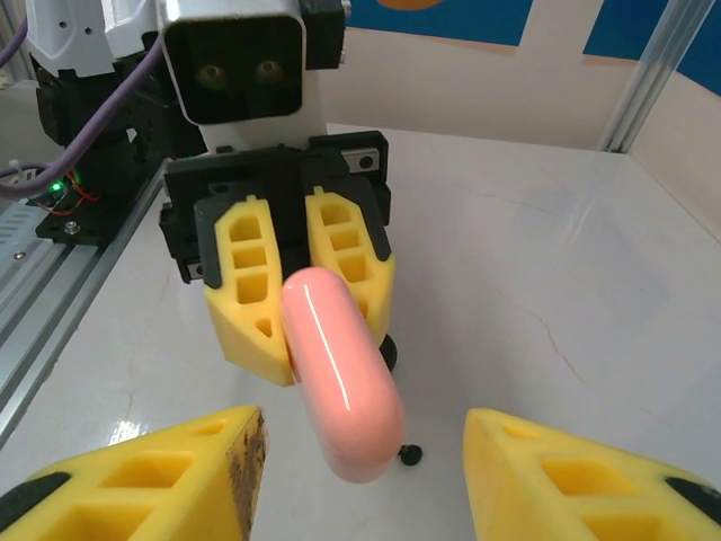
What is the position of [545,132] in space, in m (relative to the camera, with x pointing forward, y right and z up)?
(0.801, 0.344, 0.249)

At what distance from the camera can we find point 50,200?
1.506 feet

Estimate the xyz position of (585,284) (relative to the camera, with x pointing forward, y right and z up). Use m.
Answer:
(0.469, 0.244, -0.017)

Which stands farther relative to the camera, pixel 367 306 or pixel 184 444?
pixel 367 306

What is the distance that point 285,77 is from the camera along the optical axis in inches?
5.86

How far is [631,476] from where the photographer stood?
6.4cm

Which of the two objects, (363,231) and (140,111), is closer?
(363,231)

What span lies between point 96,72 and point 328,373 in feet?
1.339

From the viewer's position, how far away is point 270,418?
0.316 m

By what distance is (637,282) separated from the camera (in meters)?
0.483

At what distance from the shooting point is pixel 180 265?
0.202 m

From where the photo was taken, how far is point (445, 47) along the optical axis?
700 millimetres

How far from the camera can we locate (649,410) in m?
0.356

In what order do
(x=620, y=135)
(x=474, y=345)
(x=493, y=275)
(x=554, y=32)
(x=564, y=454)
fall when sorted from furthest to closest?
(x=620, y=135) > (x=554, y=32) > (x=493, y=275) > (x=474, y=345) > (x=564, y=454)

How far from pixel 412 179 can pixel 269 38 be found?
0.477 m

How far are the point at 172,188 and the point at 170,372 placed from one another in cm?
20.8

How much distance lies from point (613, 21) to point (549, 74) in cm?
11.1

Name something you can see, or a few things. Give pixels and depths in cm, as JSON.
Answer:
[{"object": "tiny black earbud", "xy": [411, 455], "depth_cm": 29.7}]
